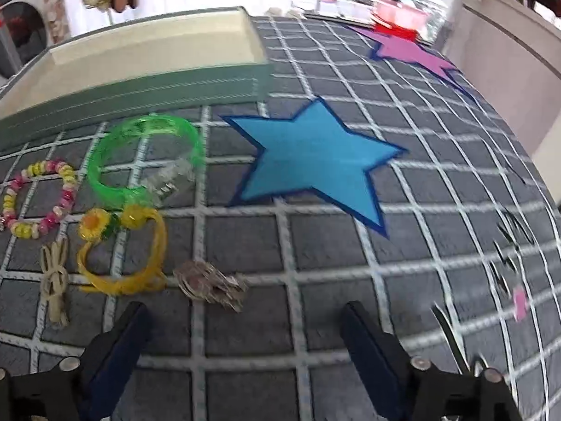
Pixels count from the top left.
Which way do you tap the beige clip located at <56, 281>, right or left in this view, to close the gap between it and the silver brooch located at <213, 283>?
right
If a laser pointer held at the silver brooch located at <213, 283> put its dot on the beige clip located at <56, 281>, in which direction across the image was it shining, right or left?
left
